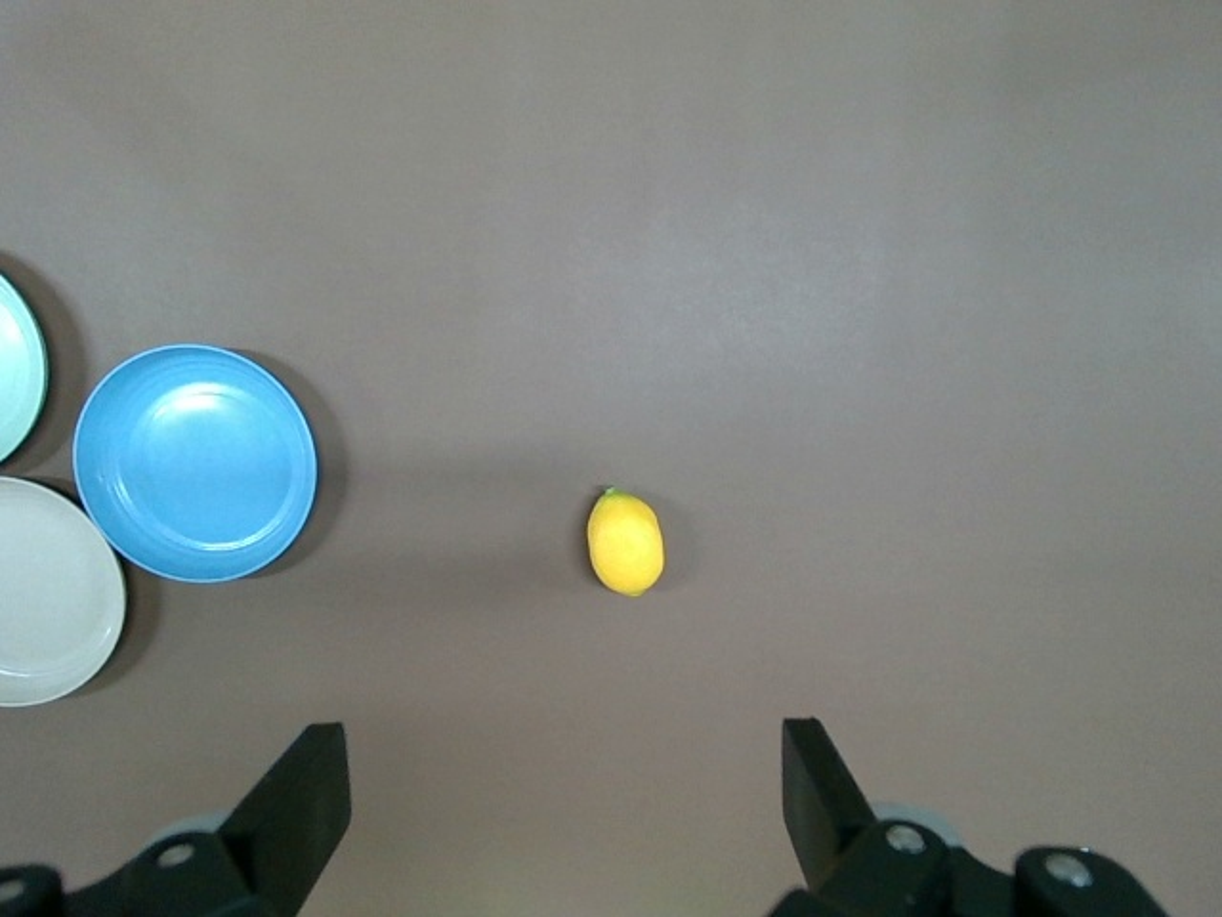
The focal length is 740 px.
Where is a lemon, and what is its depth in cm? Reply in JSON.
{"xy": [625, 543], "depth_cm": 57.5}
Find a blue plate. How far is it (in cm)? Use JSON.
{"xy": [195, 463], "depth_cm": 61.9}
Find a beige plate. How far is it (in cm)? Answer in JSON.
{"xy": [50, 593], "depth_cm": 62.3}
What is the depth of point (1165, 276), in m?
0.615
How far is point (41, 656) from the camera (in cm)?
63.0
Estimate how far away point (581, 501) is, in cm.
63.4
